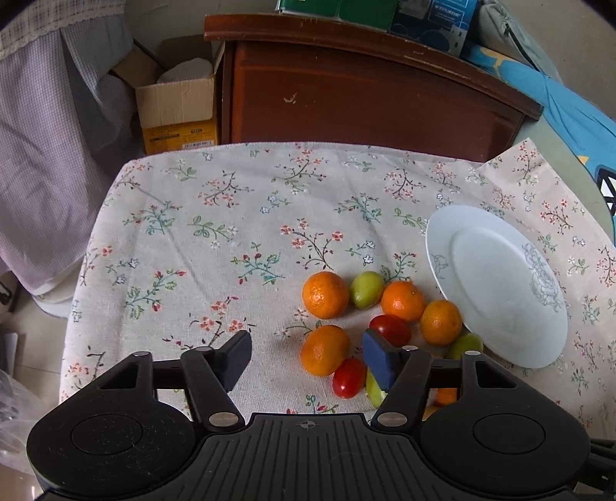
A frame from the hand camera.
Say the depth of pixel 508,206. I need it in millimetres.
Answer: approximately 357 millimetres
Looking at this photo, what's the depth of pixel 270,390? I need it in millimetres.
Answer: approximately 162 millimetres
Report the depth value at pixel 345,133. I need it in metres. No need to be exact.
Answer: approximately 0.33 metres
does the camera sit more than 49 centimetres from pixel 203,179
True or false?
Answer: false
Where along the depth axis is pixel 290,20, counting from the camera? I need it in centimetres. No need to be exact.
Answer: approximately 19 centimetres
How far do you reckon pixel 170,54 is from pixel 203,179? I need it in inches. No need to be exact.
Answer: approximately 19 inches
